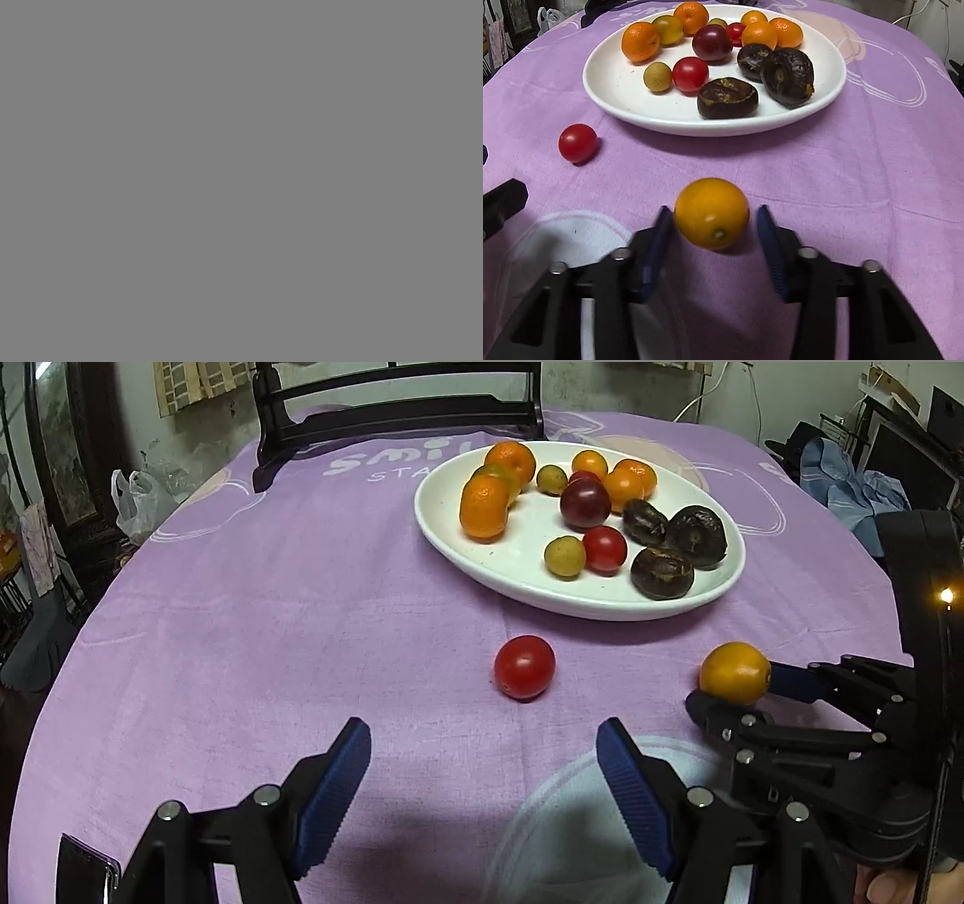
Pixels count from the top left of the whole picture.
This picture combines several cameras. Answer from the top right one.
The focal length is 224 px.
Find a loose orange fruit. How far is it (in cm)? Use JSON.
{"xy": [712, 213], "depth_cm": 9.3}
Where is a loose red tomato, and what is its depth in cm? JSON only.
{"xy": [578, 143], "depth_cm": 13.8}
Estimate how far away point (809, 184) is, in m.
0.137
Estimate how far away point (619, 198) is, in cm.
13.4
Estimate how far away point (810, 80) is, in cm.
14.0
